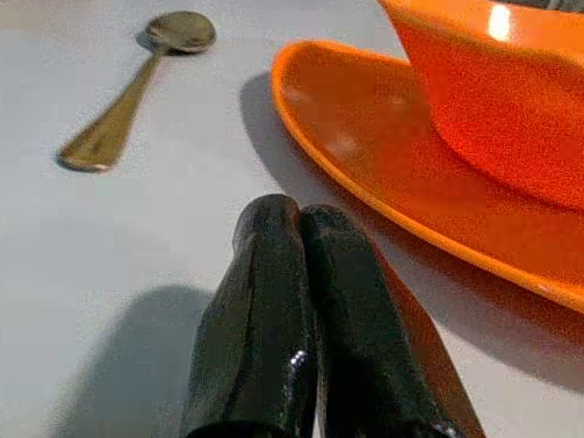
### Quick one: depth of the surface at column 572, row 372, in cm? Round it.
About 13 cm

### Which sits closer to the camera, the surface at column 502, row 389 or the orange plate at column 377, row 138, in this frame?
The surface at column 502, row 389

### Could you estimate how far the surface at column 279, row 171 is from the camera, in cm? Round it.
About 17 cm

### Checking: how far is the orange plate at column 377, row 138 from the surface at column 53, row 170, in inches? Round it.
About 5 in

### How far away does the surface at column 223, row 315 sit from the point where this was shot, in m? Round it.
About 0.07 m

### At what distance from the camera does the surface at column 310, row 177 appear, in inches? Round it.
About 7 in

